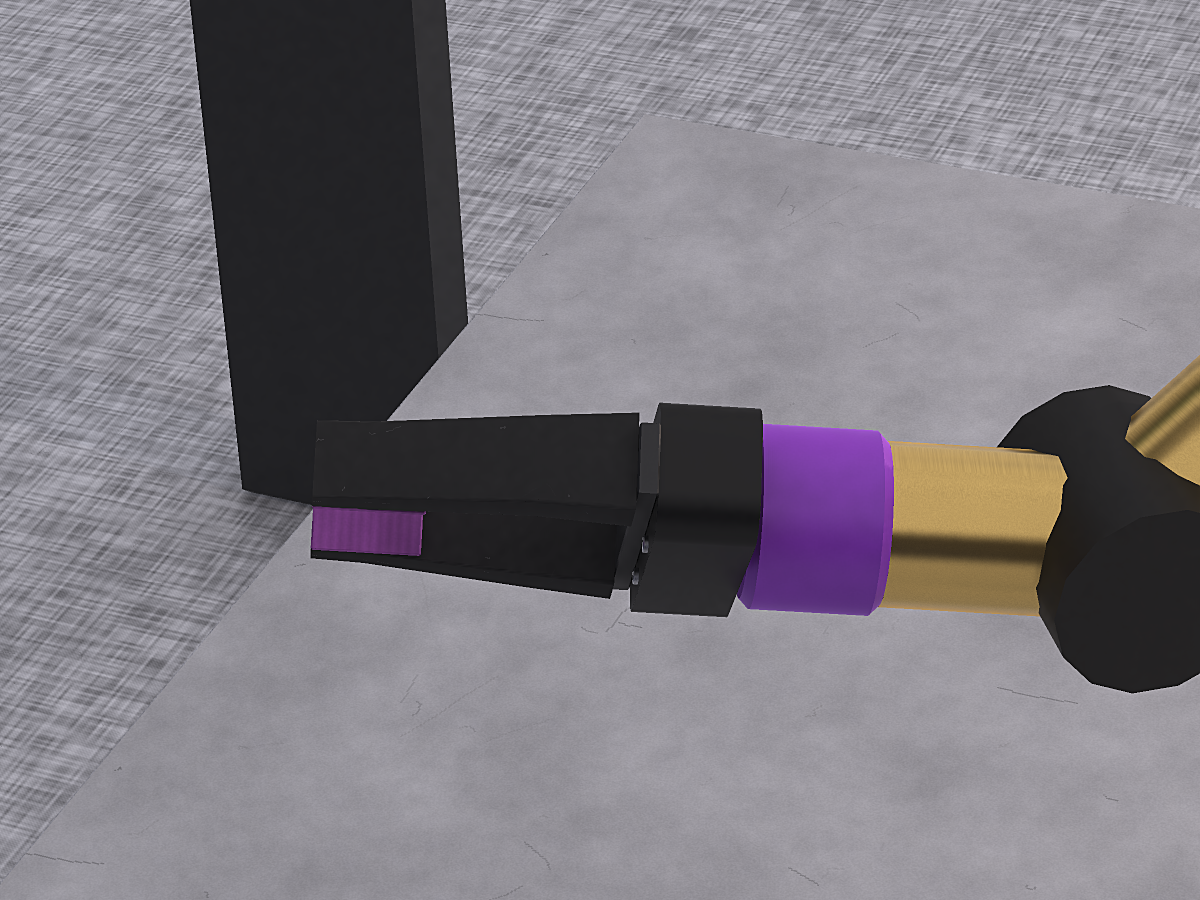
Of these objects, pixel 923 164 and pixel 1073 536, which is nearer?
pixel 1073 536

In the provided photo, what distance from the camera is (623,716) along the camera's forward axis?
153.0 cm

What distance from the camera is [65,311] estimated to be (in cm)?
304.8

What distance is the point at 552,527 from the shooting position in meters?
1.25

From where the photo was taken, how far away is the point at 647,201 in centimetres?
184.0

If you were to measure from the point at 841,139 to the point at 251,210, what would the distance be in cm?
65.5

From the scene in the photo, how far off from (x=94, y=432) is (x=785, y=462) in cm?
175.8

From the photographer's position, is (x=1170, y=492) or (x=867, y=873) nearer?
(x=1170, y=492)

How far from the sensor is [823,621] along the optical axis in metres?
1.57

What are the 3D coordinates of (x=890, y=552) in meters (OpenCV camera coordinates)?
(0.083, 0.029, 1.202)

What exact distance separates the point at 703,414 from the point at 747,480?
0.076 ft

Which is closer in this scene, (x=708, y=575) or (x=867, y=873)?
(x=708, y=575)

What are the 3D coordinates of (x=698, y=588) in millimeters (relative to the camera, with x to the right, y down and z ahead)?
(29, 40, 1223)

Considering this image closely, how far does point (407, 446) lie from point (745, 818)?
1.114ft

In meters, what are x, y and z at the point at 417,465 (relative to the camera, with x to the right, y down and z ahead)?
(-0.051, 0.004, 1.180)

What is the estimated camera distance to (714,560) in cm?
119.4

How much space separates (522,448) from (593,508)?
26mm

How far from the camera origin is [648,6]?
340.6cm

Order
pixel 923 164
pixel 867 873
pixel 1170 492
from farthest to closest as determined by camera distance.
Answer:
1. pixel 923 164
2. pixel 867 873
3. pixel 1170 492

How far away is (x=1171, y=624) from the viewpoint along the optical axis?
120.6cm

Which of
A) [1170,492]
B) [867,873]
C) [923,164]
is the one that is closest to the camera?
[1170,492]

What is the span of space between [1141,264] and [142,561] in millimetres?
1142

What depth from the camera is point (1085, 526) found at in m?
1.19
